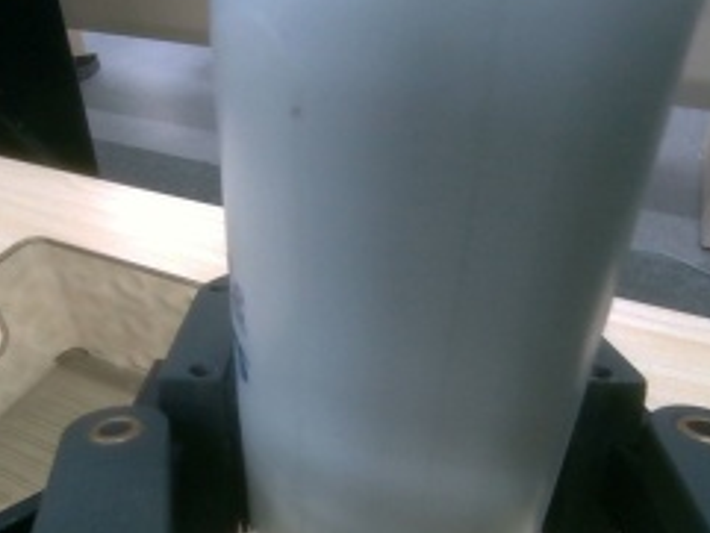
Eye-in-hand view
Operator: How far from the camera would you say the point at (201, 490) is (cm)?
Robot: 7.5 cm
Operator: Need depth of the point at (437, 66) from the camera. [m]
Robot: 0.043 m
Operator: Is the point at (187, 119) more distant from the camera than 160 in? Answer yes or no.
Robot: no
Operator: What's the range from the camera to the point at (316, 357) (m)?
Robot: 0.058 m
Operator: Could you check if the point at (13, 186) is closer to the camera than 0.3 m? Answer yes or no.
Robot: no
